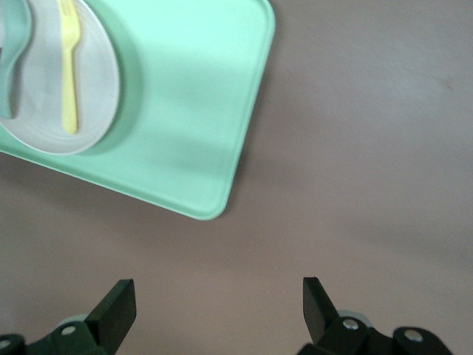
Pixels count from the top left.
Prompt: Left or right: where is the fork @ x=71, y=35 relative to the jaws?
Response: left

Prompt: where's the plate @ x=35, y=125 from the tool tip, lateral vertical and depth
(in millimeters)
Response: 257 millimeters left, 105 millimeters up, 229 millimeters forward

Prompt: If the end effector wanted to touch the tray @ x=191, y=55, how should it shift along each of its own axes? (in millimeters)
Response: 40 millimeters left, 176 millimeters up, 171 millimeters forward

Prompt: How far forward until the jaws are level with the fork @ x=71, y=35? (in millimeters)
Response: about 185 millimeters

